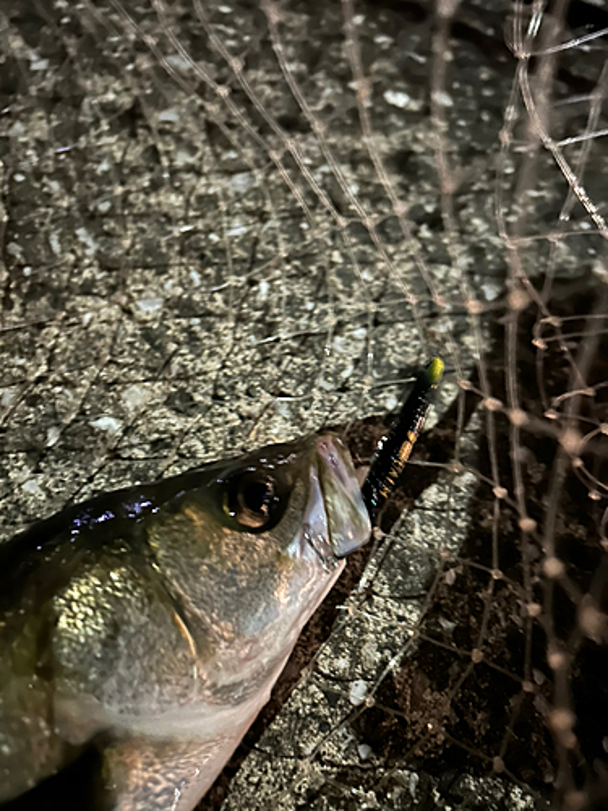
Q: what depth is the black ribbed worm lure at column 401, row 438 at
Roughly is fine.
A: 29 centimeters
